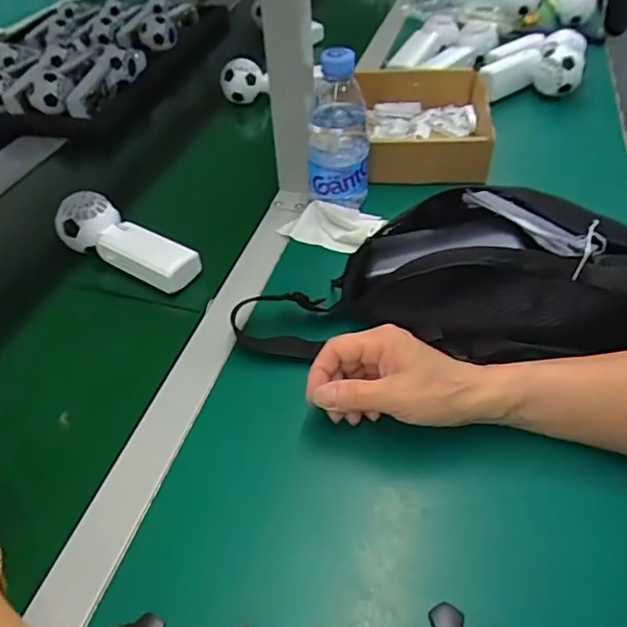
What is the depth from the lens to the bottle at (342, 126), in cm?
56.5
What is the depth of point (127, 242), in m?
0.53
